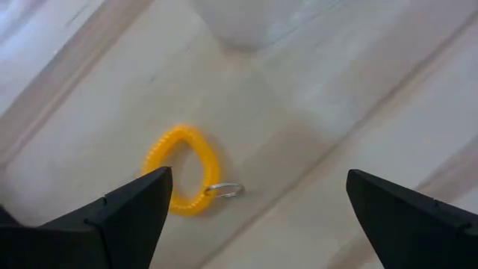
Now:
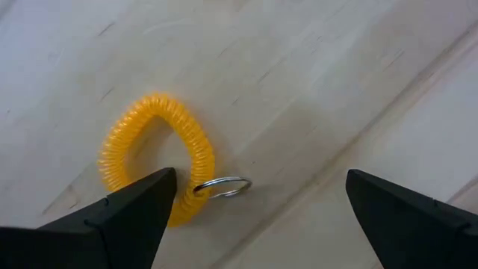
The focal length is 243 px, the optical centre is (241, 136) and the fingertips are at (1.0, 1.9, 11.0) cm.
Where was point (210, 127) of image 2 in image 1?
[219, 146]
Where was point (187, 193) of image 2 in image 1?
[200, 193]
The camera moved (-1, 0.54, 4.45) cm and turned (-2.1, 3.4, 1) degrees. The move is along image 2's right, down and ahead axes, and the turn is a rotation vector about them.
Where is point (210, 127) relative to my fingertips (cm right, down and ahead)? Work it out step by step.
Same point in image 1: (219, 146)
Lens distortion: small
With the camera's turn undone = (219, 146) rotated by (2.1, -3.4, -1) degrees = (204, 138)
Parallax in y = 138 − 127 = 11 px
Pixels from centre = 138 − 136 = 2 px
Depth = (focal length × move down − pixels from centre × move ahead) / parallax = (243 × 0.54 − 2 × 4.45) / 11 = (131.22 − 8.9) / 11 = 122.32 / 11 = 11.1 cm
Right of the camera = (x − centre x) × depth / focal length = (210 − 241) × 11.1 / 243 = -1.4 cm
Down from the camera = (y − centre y) × depth / focal length = (127 − 136) × 11.1 / 243 = -0.4 cm
Offset = (right, down, depth) − fingertips = (-1.4, -0.4, 11.1) − (1.0, 1.9, 11.0) = (-2.4, -2.3, 0.1) cm
Between the fingers? no
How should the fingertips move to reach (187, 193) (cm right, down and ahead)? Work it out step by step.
Same point in image 1: (200, 193)
Lens distortion: small
With the camera's turn undone = (200, 193) rotated by (2.1, -3.4, -1) degrees = (186, 185)
Parallax in y = 185 − 193 = -8 px, too small to triangulate
Depth by eye ≈ 10.3 cm
Right of the camera = (x − centre x) × depth / focal length = (187 − 241) × 10.3 / 243 = -2.3 cm
Down from the camera = (y − centre y) × depth / focal length = (193 − 136) × 10.3 / 243 = 2.4 cm
Offset = (right, down, depth) − fingertips = (-2.3, 2.4, 10.3) − (1.0, 1.9, 11.0) = (-3.3, 0.5, -0.7) cm
Between the fingers? maybe
